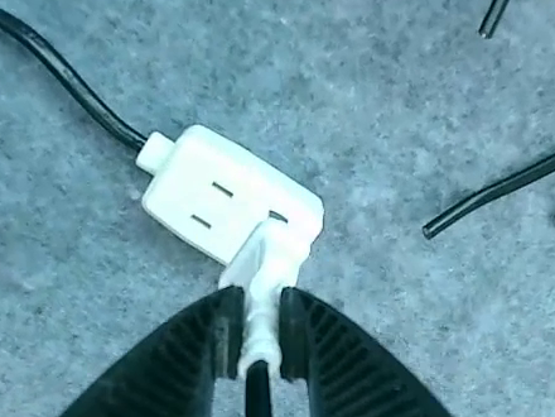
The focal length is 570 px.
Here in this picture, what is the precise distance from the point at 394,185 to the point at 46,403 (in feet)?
0.492

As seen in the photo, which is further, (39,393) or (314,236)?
(39,393)

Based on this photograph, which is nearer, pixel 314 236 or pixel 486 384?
pixel 314 236

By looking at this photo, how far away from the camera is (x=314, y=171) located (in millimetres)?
179

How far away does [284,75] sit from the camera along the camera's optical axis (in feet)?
0.553

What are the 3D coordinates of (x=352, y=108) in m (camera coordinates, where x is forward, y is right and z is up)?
(0.171, 0.023, 0.030)

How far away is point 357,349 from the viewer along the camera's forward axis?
10.7 cm

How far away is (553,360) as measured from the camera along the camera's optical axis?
0.660ft

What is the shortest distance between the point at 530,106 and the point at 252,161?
8.6 centimetres

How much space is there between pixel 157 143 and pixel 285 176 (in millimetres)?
40

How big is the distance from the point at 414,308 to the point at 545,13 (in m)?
0.102

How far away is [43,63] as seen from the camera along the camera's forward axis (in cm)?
16.8

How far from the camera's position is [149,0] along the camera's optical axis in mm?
163

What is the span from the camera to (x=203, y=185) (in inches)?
6.51

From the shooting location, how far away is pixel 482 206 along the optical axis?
182mm

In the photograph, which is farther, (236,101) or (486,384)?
(486,384)

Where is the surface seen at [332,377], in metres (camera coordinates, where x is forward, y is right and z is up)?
(0.102, 0.010, -0.030)

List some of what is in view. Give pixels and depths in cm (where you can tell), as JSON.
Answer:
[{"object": "two-prong plug", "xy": [268, 262]}, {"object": "outlet socket", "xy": [217, 201], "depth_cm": 16.7}]
